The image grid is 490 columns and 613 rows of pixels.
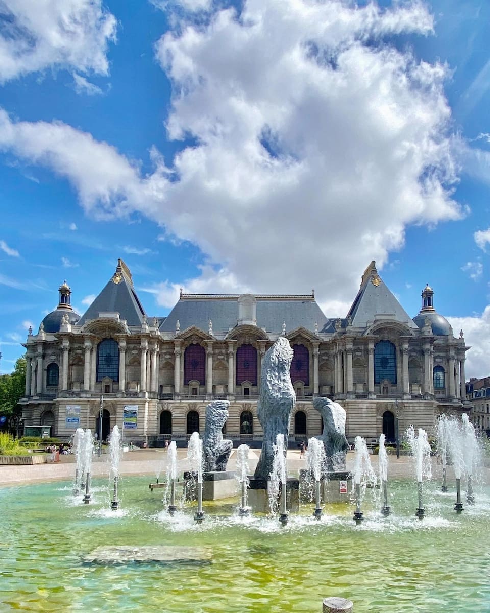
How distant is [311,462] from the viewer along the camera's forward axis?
24406 millimetres

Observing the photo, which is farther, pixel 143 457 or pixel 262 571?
pixel 143 457

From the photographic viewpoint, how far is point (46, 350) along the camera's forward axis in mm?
75250

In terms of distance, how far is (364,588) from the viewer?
1291 cm

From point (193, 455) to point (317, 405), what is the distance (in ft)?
22.7

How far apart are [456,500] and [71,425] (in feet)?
171

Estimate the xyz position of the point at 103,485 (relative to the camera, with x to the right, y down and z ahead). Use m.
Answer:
(-7.77, 9.82, 32.78)

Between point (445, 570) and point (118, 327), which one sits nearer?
point (445, 570)

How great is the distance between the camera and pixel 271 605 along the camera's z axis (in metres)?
12.0

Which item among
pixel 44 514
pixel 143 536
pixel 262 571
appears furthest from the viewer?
pixel 44 514

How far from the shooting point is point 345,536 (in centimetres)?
1839

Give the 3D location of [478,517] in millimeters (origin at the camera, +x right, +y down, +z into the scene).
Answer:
(8532, 7711, 21750)

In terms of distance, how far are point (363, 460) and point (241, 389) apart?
126ft

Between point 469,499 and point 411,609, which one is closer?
point 411,609

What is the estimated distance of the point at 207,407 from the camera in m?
28.8

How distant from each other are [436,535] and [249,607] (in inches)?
358

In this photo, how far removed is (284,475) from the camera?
70.1 ft

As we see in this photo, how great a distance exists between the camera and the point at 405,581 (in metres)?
13.5

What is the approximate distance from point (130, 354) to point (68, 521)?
51994 mm

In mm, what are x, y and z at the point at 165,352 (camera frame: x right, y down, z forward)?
(-10025, 5834, 75188)

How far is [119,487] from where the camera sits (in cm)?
3066

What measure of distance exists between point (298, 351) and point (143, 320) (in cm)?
1982

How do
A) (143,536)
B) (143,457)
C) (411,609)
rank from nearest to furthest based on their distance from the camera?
(411,609) → (143,536) → (143,457)
